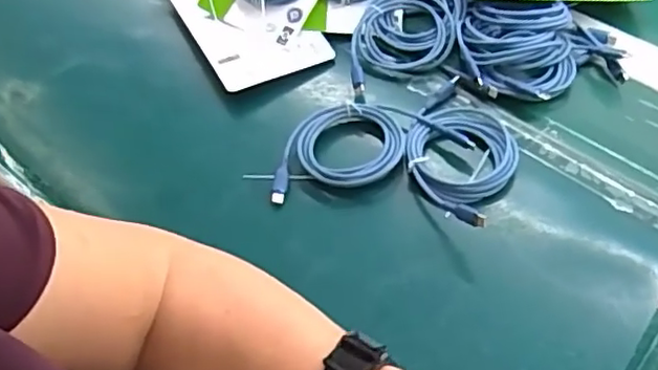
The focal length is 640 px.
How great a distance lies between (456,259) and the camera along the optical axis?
0.433 metres

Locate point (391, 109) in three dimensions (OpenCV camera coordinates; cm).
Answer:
(5.3, -6.2, 51.6)

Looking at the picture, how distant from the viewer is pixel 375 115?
50.8cm

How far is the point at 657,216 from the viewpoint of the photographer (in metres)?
0.434

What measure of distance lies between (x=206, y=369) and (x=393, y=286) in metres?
0.136

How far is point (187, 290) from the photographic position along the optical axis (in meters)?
0.350

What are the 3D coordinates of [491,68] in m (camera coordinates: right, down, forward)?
(0.137, -0.097, 0.516)

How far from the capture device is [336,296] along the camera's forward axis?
0.427 m

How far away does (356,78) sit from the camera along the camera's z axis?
0.528 meters

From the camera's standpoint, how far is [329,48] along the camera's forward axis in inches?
22.56

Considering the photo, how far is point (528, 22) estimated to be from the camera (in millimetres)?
513

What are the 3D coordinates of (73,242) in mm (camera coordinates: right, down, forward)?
(-115, 26, 311)

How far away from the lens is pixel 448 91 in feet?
1.725

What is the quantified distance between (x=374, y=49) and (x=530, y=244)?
0.223 m
